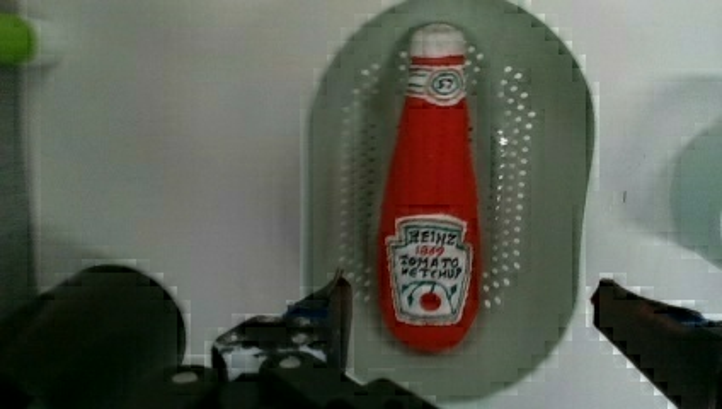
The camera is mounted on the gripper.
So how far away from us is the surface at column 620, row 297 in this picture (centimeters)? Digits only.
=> 15.5
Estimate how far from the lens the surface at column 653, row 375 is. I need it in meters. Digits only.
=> 0.139
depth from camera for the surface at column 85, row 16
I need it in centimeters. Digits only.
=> 39.1
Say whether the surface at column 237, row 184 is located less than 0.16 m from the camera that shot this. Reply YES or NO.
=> NO
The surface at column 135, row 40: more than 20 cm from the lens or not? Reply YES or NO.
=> YES
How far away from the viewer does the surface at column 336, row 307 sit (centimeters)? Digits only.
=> 13.2
